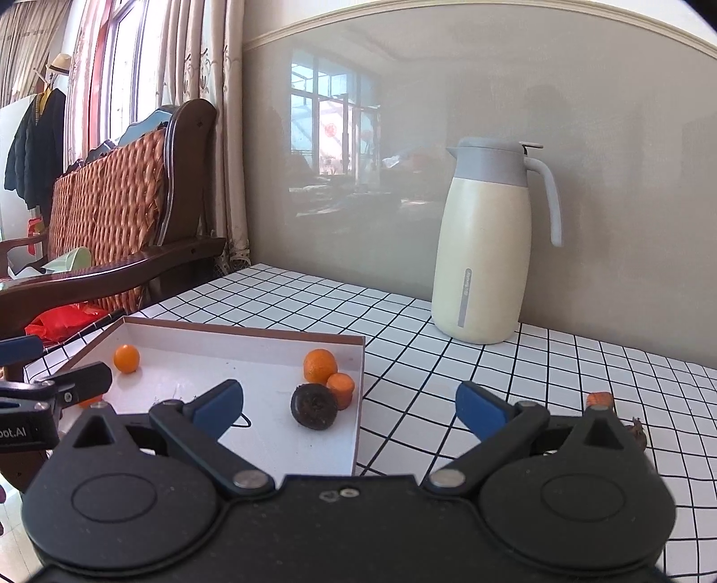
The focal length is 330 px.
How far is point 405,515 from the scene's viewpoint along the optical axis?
4.8cm

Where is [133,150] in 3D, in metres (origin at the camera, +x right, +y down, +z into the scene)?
(-0.582, -0.411, 0.684)

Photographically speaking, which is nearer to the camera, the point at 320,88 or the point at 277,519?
the point at 277,519

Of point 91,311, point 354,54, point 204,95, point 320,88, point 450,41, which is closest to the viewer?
point 450,41

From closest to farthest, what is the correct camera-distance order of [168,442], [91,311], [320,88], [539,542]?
1. [539,542]
2. [168,442]
3. [320,88]
4. [91,311]

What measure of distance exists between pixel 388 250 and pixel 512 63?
41.0 centimetres

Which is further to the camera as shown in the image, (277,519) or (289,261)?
(289,261)

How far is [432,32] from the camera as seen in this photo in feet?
1.38

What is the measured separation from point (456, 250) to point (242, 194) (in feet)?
1.77

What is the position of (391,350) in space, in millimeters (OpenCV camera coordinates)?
(52, 58, 426)

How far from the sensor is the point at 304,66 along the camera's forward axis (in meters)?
0.56

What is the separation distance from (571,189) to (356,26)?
1.617 ft

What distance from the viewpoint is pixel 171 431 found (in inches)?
2.67

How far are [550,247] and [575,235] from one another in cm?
4.9

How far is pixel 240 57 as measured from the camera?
1.944 feet

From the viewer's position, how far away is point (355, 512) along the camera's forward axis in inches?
1.93

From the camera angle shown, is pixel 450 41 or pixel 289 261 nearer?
pixel 450 41

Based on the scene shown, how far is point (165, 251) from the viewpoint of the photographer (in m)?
0.60

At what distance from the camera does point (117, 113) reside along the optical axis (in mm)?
1410

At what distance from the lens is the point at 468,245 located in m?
0.40

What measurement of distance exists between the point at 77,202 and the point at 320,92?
45.18 inches

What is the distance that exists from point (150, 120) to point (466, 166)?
0.85m

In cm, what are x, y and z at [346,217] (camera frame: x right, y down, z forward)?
(-0.9, -17.1, 63.9)
